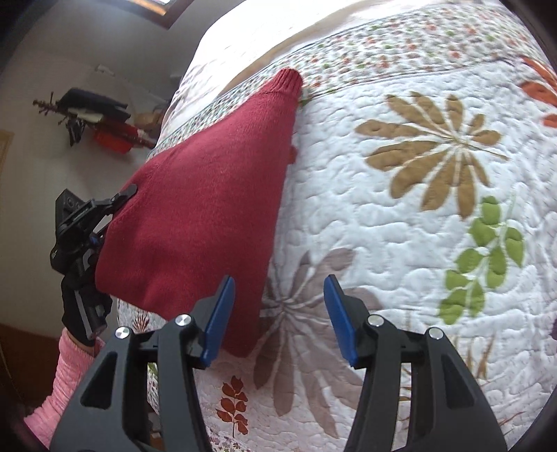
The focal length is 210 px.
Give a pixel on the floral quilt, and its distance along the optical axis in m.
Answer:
(400, 223), 0.145 m

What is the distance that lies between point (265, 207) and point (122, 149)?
2.19 meters

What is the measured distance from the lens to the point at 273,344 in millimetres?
189

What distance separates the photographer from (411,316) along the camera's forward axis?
12.2 centimetres

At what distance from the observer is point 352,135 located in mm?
189

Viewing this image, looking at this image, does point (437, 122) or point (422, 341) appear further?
point (437, 122)

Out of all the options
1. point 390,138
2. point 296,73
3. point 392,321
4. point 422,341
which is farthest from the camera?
point 296,73

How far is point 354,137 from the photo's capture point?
18.7 cm

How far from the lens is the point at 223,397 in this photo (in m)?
0.21

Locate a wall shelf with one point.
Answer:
(94, 118)

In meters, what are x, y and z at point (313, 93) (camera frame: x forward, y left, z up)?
(0.238, -0.045, 0.178)

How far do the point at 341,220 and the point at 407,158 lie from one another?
0.08 metres

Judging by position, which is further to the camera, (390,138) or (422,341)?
(390,138)

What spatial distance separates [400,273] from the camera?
13.6cm

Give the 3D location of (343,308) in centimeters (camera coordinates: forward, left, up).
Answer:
(8.7, -2.8, -3.5)

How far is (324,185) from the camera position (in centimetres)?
19.5

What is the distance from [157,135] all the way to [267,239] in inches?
91.39

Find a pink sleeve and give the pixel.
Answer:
[66,379]

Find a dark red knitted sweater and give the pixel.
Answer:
(205,195)

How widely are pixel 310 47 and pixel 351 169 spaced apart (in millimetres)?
275

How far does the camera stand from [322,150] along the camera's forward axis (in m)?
0.21
